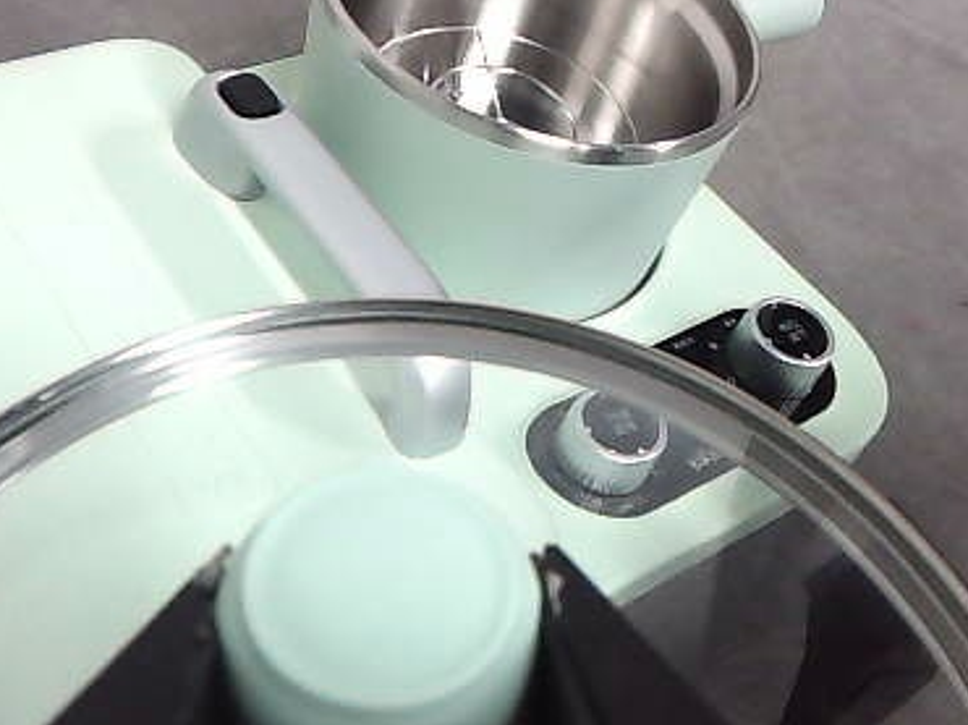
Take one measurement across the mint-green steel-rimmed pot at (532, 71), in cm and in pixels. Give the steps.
Real size ≈ 14.3 cm
Edge pixels: (308, 28), (717, 159)
Size in the image = √((717 − 308)² + (159 − 28)²) = 429 px
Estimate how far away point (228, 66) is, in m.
0.576
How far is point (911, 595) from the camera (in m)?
0.157
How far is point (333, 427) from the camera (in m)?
0.340
